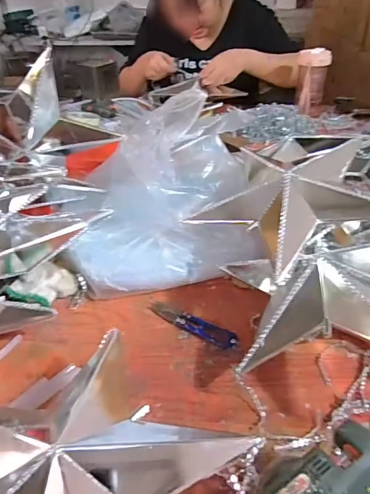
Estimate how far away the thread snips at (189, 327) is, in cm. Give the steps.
Edge pixels: (149, 307), (237, 345)
Physical span ≈ 11.5 cm
Span in pixels = √((237 − 149)² + (345 − 307)²) = 96 px
Focal length ≈ 410 px
Distance from the camera = focal length × physical span ÷ span in pixels = 410 × 11.5 ÷ 96 = 49.1 cm
